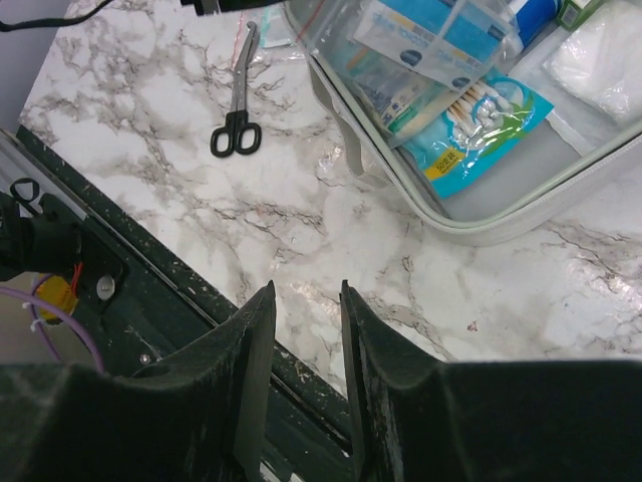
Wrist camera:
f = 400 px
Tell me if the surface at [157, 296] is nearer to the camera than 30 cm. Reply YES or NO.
NO
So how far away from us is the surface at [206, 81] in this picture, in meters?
0.437 m
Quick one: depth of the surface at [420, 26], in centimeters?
22.7 cm
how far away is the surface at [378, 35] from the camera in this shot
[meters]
0.227 m
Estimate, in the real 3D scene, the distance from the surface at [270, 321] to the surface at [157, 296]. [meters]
0.342 m
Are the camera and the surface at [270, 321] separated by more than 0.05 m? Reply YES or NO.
YES
